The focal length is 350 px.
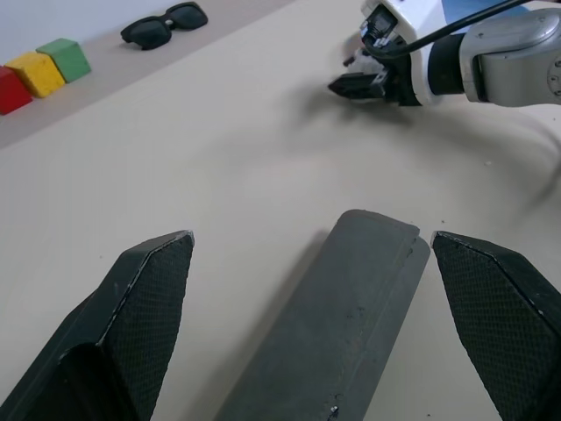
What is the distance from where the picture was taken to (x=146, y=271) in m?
0.073

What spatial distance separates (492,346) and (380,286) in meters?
0.113

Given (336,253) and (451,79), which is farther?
(451,79)

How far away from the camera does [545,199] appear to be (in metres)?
0.253

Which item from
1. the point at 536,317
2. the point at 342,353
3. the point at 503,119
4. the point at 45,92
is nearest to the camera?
the point at 536,317

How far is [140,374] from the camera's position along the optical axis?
0.218ft

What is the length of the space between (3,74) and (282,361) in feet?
1.518

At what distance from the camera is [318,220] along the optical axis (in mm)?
254

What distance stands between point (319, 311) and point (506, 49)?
227 millimetres

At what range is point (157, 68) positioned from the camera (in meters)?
0.452

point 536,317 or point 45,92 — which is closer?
point 536,317

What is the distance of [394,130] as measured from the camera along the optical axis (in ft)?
1.052

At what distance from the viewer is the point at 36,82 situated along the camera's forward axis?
41.8 centimetres

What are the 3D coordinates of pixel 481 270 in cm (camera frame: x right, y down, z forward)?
(4.6, 1.3, 7.8)

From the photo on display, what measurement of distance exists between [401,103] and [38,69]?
426 millimetres

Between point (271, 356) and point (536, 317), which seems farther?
point (271, 356)

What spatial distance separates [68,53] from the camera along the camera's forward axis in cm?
43.8

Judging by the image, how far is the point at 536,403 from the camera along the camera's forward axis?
0.203 ft

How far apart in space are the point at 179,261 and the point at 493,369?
77 millimetres

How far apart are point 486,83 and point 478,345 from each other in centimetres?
25.3

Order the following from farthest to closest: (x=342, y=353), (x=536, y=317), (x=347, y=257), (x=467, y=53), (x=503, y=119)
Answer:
(x=503, y=119), (x=467, y=53), (x=347, y=257), (x=342, y=353), (x=536, y=317)

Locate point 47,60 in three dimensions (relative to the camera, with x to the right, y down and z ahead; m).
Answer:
(-0.289, -0.188, 0.421)

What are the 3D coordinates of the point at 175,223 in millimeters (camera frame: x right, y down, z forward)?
(-80, 8, 262)
